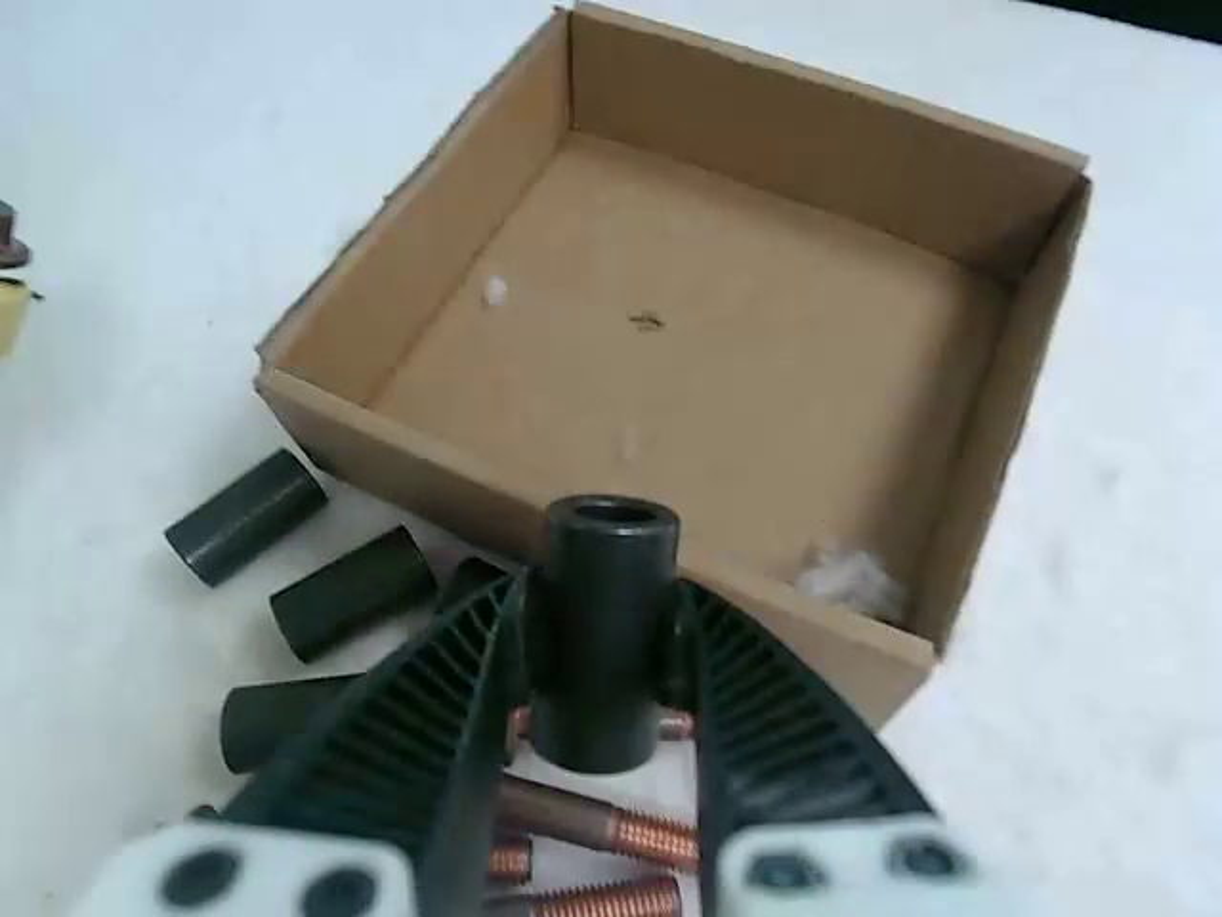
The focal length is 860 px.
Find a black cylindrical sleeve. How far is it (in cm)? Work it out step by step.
Location: (606, 554)
Edge pixels: (577, 772), (616, 494)
Apparent span = √((616 - 577)² + (772 - 494)²) = 281 px
True span ≈ 4.2 cm
Distance = focal length · true span / apparent span = 860 · 4.2 / 281 = 12.9 cm
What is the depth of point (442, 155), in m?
0.24
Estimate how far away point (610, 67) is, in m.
0.27
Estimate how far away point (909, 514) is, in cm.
22.7
